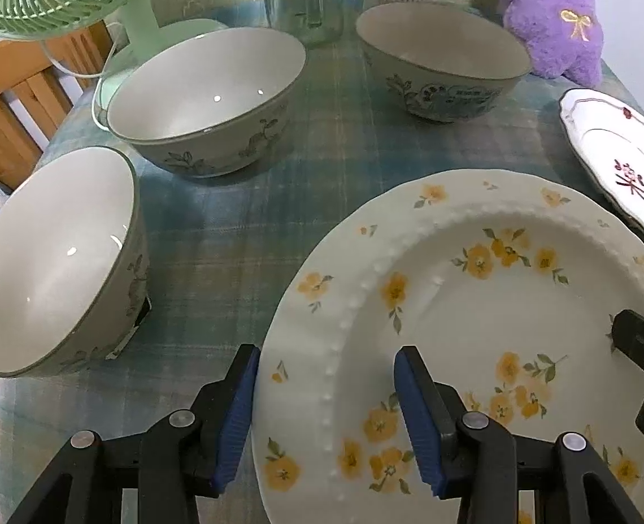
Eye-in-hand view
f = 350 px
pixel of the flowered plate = (464, 320)
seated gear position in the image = Not in frame
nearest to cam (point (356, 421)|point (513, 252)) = point (356, 421)
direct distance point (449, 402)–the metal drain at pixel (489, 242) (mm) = Not in the image
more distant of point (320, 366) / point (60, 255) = point (60, 255)
